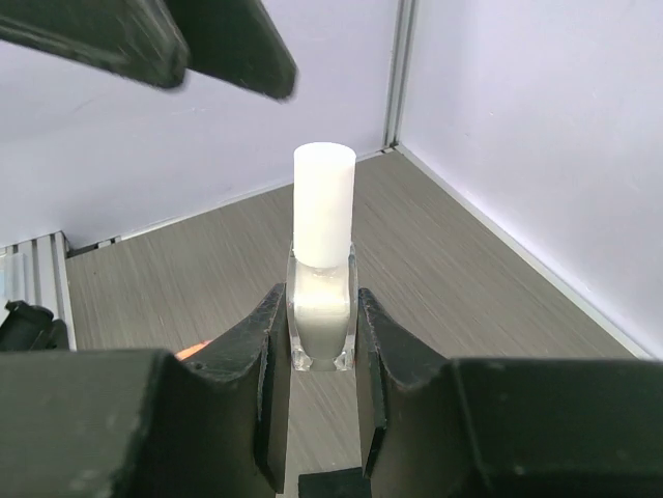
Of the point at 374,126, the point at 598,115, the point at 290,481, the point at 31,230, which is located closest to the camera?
the point at 290,481

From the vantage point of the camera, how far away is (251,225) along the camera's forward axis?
0.757 m

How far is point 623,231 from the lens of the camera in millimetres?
569

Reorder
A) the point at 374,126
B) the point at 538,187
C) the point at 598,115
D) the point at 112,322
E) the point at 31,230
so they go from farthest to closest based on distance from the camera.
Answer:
the point at 374,126
the point at 31,230
the point at 538,187
the point at 112,322
the point at 598,115

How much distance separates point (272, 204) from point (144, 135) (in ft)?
0.844

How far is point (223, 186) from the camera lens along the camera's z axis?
0.852 metres

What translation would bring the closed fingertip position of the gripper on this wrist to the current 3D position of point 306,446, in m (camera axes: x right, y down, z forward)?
(-0.030, 0.223, 0.343)

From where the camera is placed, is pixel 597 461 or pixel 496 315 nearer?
pixel 597 461

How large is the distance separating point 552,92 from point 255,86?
57.1 cm

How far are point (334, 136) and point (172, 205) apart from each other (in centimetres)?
37.6

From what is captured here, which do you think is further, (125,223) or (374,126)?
(374,126)

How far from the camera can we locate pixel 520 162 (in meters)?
0.685

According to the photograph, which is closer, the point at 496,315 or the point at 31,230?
the point at 496,315

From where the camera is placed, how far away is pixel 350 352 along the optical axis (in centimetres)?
12.6

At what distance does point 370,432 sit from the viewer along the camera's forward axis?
9.0cm

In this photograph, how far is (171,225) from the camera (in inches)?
29.88

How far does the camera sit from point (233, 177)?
0.851 metres

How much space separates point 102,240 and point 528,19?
82.1cm

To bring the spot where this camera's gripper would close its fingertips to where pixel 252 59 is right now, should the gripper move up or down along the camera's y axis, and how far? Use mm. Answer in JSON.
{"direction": "up", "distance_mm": 97}

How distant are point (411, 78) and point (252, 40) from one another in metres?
0.771

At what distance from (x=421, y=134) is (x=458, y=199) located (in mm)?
184

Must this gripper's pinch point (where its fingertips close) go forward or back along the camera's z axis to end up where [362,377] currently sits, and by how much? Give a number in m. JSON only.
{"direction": "back", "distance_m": 0.040}

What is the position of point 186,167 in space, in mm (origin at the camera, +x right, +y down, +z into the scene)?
(-283, -156, 782)

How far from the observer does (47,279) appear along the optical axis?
66.5 centimetres

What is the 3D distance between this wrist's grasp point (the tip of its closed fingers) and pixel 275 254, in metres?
0.567

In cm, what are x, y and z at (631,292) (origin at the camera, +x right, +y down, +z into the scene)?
(43.8, 6.4, 58.9)

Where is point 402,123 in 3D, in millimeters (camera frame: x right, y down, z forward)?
(161, -289, 943)
